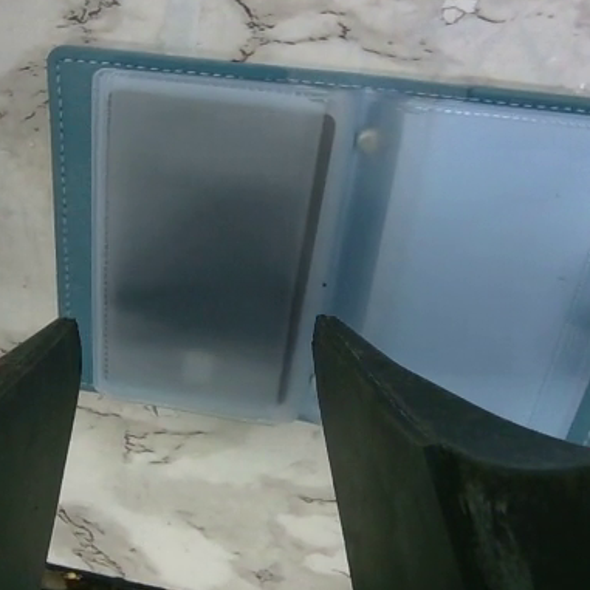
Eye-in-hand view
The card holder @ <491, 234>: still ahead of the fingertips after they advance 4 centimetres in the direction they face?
no
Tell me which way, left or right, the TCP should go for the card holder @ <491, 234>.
right
